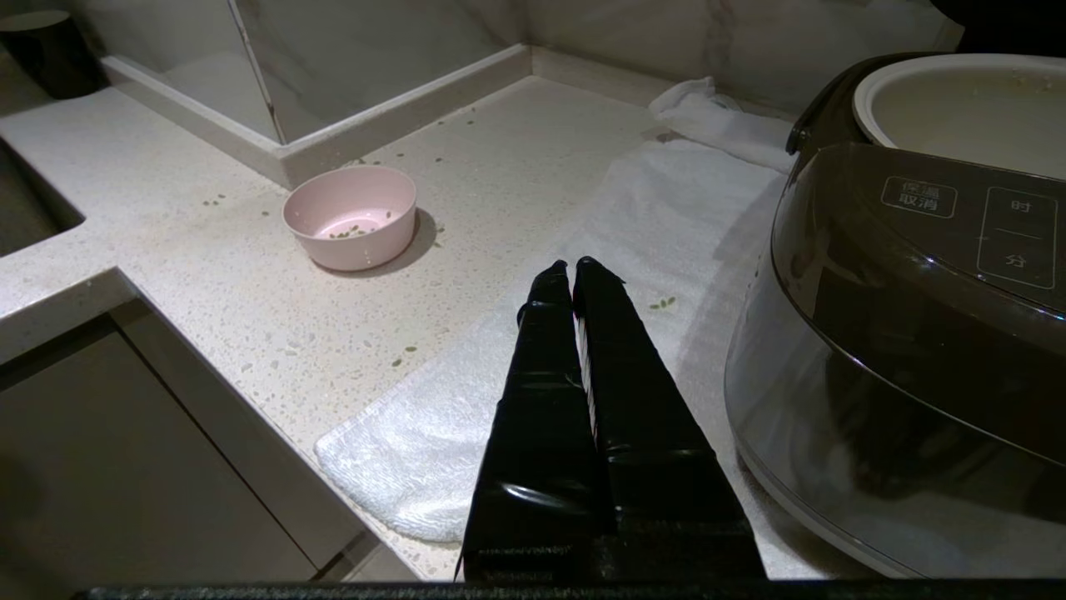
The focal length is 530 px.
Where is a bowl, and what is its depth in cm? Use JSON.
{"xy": [350, 216], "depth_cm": 53.4}
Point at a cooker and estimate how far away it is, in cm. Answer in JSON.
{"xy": [899, 351], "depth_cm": 17.8}
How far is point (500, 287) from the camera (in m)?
0.46
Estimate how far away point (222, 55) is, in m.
0.53
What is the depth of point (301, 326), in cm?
43.4
